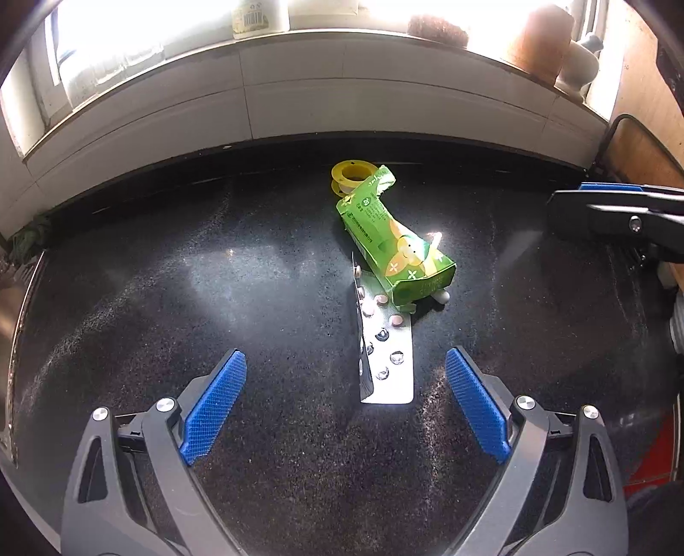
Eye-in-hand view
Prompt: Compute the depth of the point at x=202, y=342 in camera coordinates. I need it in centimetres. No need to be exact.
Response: 19 centimetres.

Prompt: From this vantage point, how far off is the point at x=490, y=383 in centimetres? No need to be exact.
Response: 8 centimetres.

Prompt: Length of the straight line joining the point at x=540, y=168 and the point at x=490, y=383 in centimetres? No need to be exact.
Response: 46 centimetres.

